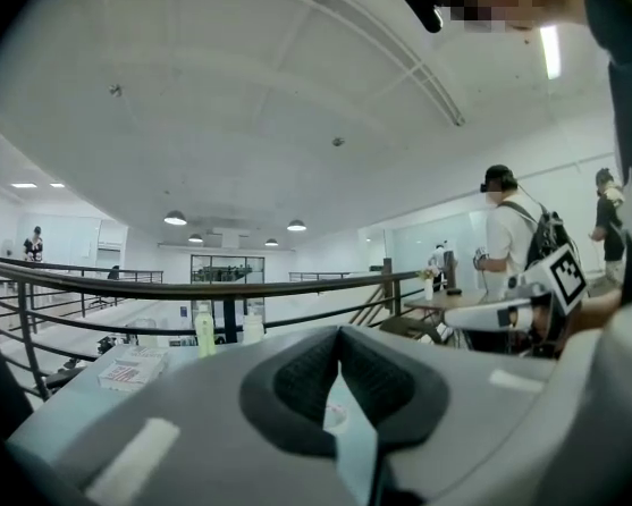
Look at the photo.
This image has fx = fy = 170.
* **more remote of the spot at pixel column 338, row 196 and the spot at pixel column 479, row 150:** the spot at pixel column 338, row 196
* **the spot at pixel column 343, row 138 distance from viewpoint:** 222 cm
* **the spot at pixel column 259, row 111 range from camera:** 236 cm
* **estimated depth of the spot at pixel column 310, row 146:** 333 cm
* **the spot at pixel column 477, row 131 depth estimate:** 179 cm
